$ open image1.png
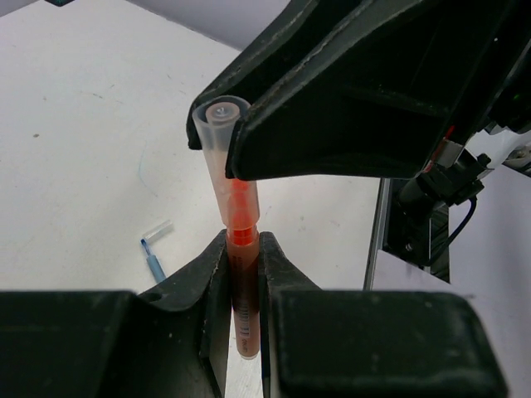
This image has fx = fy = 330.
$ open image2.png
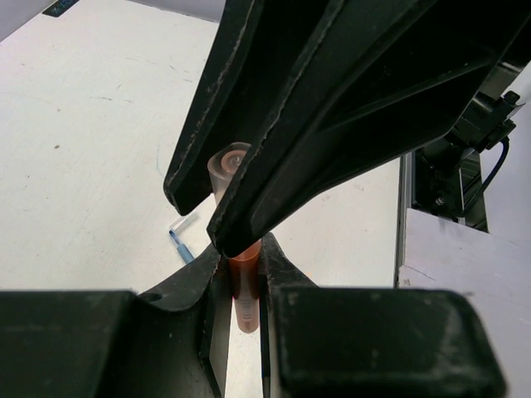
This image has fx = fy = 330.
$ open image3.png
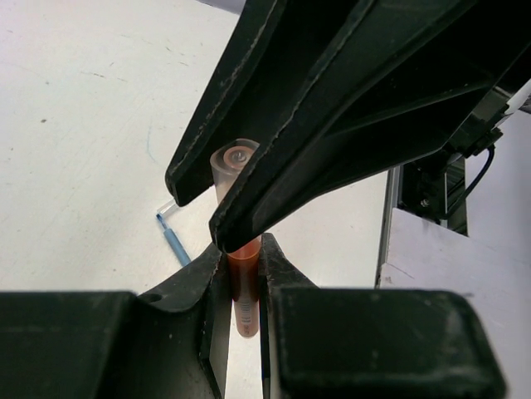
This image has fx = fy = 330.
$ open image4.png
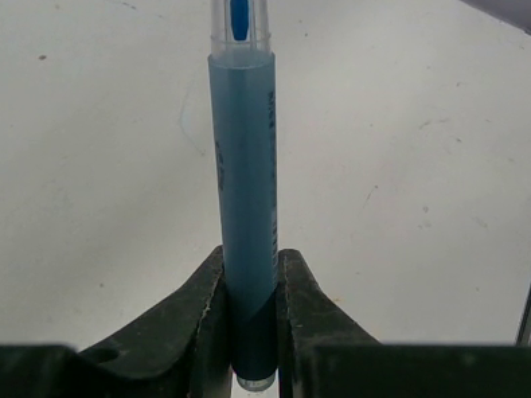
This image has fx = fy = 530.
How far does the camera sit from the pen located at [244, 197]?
Around 9.6 centimetres
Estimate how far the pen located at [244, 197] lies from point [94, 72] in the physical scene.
Around 44.1 centimetres
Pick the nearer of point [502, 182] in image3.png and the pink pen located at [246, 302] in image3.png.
The pink pen located at [246, 302] in image3.png
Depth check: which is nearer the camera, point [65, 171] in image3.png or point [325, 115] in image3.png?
Point [325, 115] in image3.png
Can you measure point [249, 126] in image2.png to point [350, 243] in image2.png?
Around 36.0 centimetres
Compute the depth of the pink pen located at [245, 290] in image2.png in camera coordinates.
Around 12.3 centimetres
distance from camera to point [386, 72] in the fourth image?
Around 55.8 centimetres
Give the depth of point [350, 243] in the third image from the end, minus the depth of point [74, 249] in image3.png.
5.9 centimetres
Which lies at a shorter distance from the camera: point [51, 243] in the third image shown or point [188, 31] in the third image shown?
Point [51, 243] in the third image shown
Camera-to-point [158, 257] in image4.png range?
Around 40.1 centimetres
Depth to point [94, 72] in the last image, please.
Around 49.2 centimetres
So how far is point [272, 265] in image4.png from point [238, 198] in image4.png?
Around 1.9 centimetres
